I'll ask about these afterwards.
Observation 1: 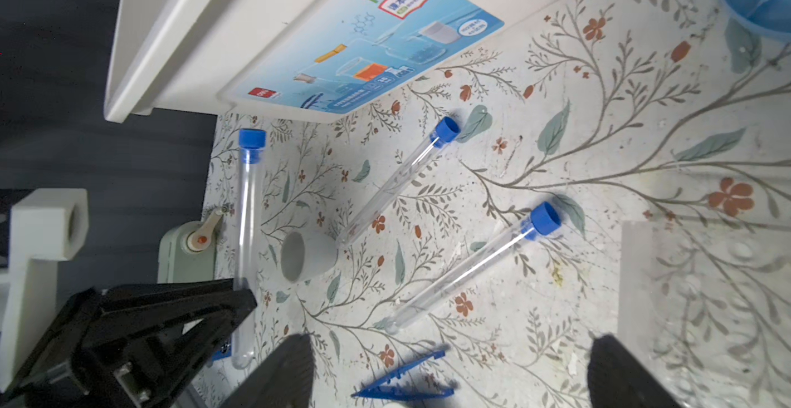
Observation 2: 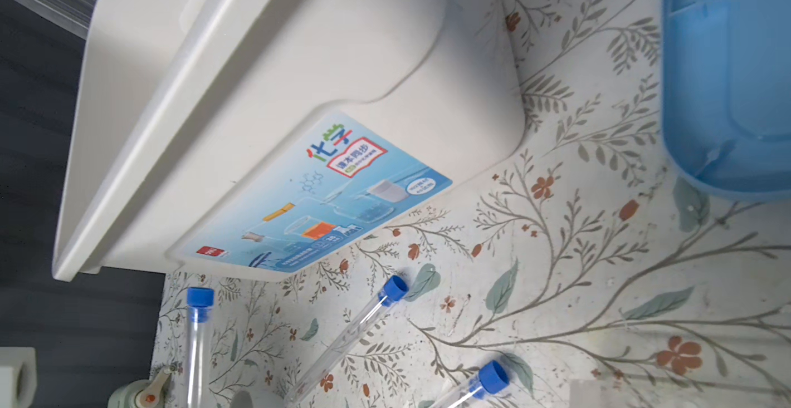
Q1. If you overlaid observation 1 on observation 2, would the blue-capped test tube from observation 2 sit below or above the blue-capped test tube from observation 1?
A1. below

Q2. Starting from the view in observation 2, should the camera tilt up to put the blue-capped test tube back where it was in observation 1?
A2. no

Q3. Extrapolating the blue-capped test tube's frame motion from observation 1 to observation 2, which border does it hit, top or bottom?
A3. bottom

